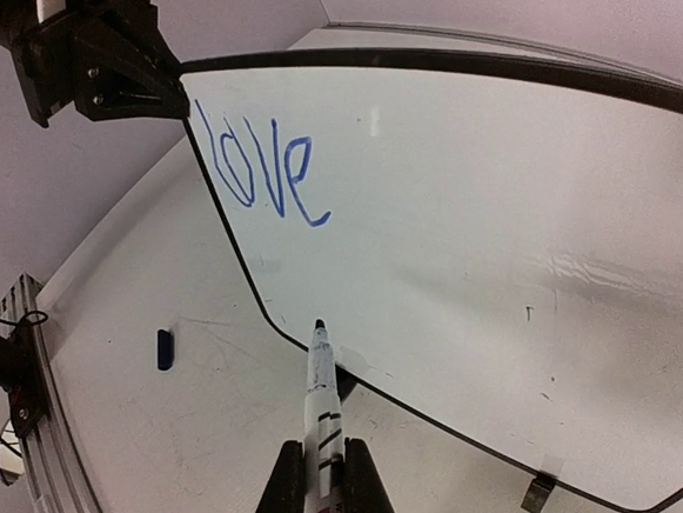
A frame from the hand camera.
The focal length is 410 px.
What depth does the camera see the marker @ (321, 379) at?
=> ~11.5 centimetres
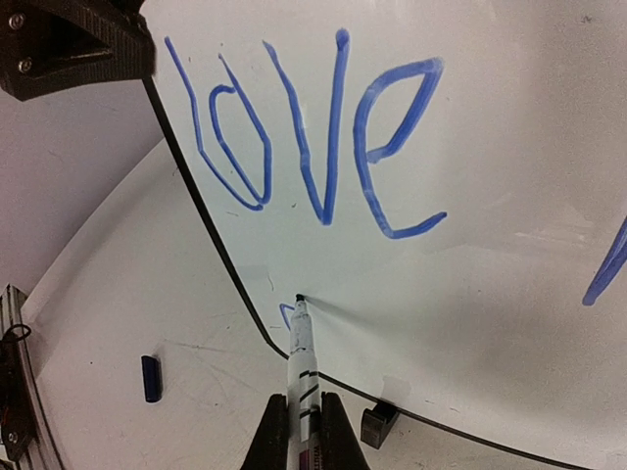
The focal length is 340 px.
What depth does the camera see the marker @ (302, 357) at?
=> ~10.5 centimetres
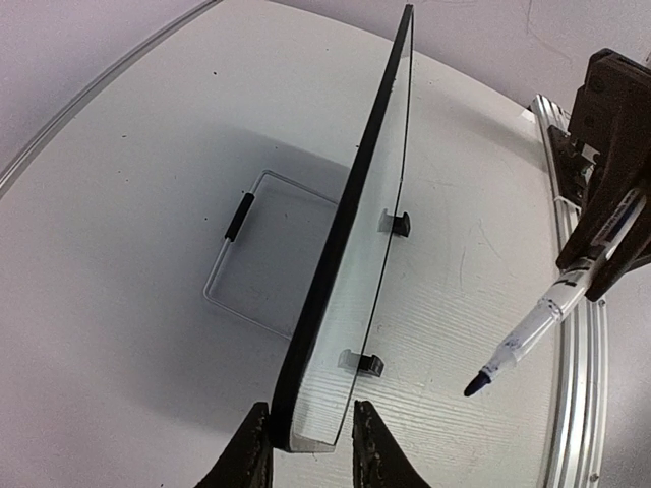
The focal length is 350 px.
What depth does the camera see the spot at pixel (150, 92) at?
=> ~41.8 centimetres
